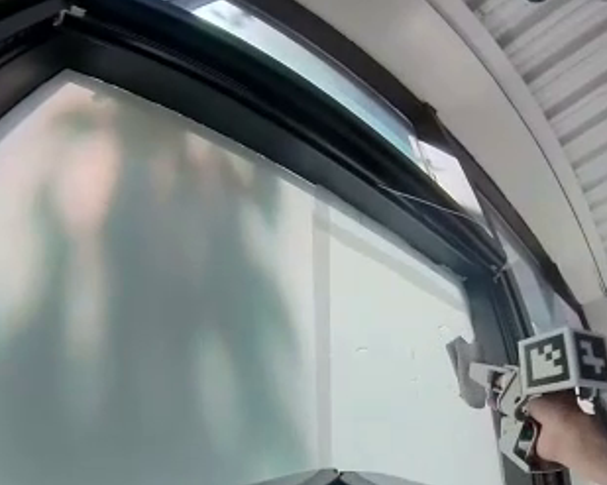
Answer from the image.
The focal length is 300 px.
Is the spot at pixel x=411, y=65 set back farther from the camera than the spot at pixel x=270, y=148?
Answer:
yes
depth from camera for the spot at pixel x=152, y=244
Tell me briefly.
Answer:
Looks like 0.269 metres.
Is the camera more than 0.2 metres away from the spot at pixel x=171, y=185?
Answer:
yes
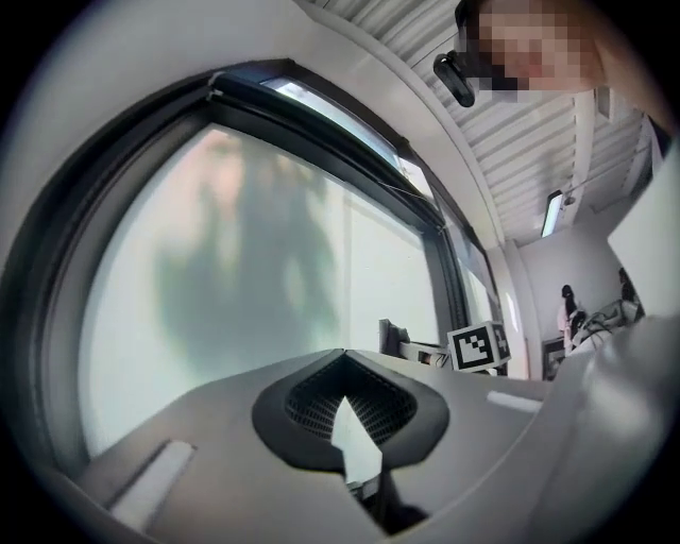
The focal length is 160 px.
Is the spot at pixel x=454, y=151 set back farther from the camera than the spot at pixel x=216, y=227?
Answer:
yes
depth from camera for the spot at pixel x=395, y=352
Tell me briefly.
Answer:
Looks like 0.305 metres.
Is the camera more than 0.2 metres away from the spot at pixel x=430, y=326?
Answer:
yes
